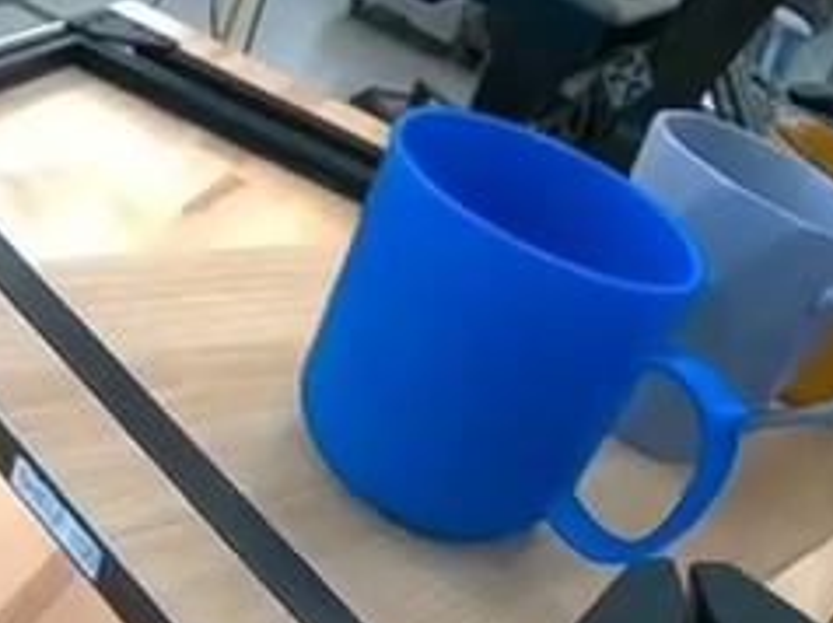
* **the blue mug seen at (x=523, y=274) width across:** 11 centimeters.
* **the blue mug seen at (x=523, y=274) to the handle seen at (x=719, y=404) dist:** 5 centimeters.
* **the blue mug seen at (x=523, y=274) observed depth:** 26 centimeters.
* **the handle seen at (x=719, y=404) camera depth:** 27 centimeters.
